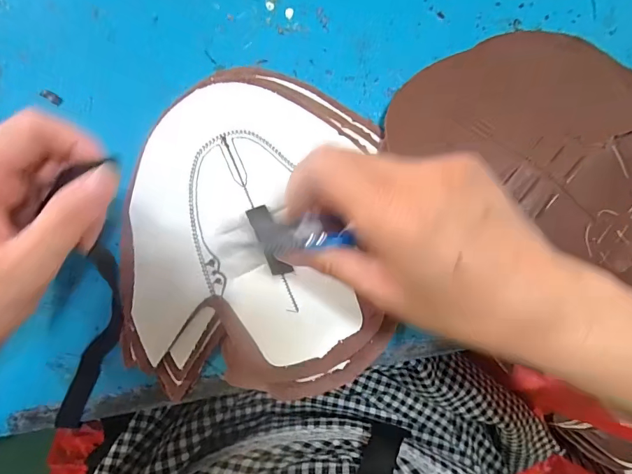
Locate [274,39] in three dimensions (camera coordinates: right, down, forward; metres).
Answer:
(-0.028, -0.132, 0.264)

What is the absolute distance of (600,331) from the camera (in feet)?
0.517

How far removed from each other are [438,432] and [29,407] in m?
0.342

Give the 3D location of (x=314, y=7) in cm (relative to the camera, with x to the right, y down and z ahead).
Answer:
(-0.1, -15.5, 26.7)

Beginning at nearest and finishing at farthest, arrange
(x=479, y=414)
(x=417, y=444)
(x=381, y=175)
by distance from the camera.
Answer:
(x=381, y=175) < (x=417, y=444) < (x=479, y=414)

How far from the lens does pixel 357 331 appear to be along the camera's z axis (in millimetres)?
234

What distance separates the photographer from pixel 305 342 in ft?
0.757

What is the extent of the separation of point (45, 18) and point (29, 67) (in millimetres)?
33

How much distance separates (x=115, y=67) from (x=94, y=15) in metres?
0.036

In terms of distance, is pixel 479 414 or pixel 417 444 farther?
pixel 479 414

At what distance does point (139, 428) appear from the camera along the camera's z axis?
0.336 m

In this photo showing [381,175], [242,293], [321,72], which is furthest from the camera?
[321,72]

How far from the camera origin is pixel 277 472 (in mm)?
281

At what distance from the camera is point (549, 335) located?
0.520 ft

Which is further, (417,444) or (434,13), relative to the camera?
(417,444)

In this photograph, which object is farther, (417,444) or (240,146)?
(417,444)

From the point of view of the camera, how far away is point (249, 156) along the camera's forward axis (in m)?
0.239

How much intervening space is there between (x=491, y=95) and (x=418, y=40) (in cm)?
6.3

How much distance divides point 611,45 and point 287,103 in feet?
0.793

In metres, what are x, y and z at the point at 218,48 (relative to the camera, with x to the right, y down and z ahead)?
(-0.064, -0.124, 0.259)

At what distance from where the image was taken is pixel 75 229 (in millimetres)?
178

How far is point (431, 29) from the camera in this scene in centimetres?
27.3

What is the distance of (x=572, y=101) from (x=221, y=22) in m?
0.235
